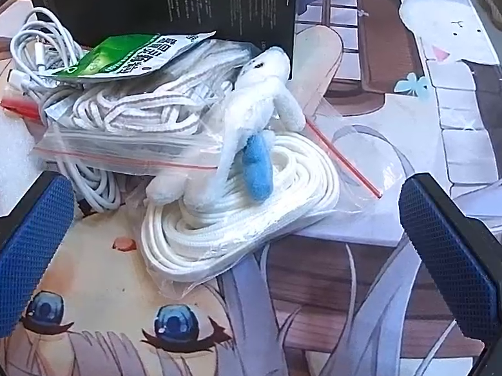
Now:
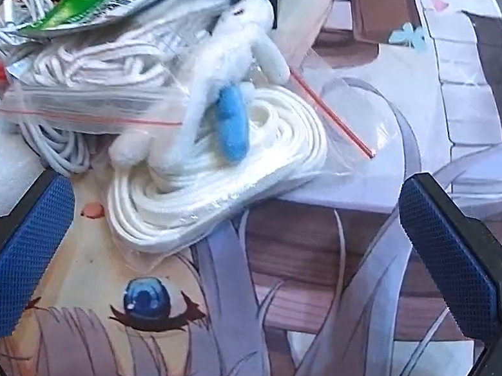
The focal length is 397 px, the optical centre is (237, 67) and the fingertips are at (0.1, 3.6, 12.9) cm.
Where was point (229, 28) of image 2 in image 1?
[252, 81]
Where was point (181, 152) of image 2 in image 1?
[214, 193]
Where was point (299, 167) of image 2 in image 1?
[315, 206]
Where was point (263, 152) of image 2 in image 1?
[283, 193]
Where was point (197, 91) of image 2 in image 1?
[229, 139]
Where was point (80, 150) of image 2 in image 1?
[111, 188]
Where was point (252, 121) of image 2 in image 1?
[274, 165]
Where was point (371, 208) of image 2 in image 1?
[379, 243]
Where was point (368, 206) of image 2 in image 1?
[376, 241]
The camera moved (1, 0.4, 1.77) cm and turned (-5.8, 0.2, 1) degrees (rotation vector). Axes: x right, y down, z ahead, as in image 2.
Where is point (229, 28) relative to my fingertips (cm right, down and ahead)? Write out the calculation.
Same point in image 1: (252, 81)
Lens distortion: small
Corrected for the turn = (252, 81) rotated by (5.8, -0.2, -1) degrees = (251, 41)
Parallax in x = 251 - 229 = 22 px
Pixels from centre = 251 - 237 = 14 px
Depth = (focal length * move right - pixels from centre * move ahead) / parallax = (397 * 1 - 14 * 1.77) / 22 = (397 - 24.78) / 22 = 372.22 / 22 = 16.9 cm
Right of the camera = (x - centre x) * depth / focal length = (229 - 237) * 16.9 / 397 = -0.3 cm
Down from the camera = (y - centre y) * depth / focal length = (28 - 67) * 16.9 / 397 = -1.7 cm
Offset = (right, down, depth) - fingertips = (-0.3, -1.7, 16.9) - (0.1, 3.6, 12.9) = (-0.4, -5.3, 4.0) cm
Between the fingers? no
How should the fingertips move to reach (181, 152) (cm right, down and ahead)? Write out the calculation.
Same point in image 1: (214, 193)
Lens distortion: small
Corrected for the turn = (214, 193) rotated by (5.8, -0.2, -1) degrees = (215, 150)
Parallax in x = 215 - 181 = 34 px
Pixels from centre = 215 - 237 = -22 px
Depth = (focal length * move right - pixels from centre * move ahead) / parallax = (397 * 1 - (-22) * 1.77) / 34 = (397 - (-38.94)) / 34 = 435.94 / 34 = 12.8 cm
Right of the camera = (x - centre x) * depth / focal length = (181 - 237) * 12.8 / 397 = -1.8 cm
Down from the camera = (y - centre y) * depth / focal length = (152 - 67) * 12.8 / 397 = 2.7 cm
Offset = (right, down, depth) - fingertips = (-1.8, 2.7, 12.8) - (0.1, 3.6, 12.9) = (-1.9, -0.9, -0.1) cm
Between the fingers? yes
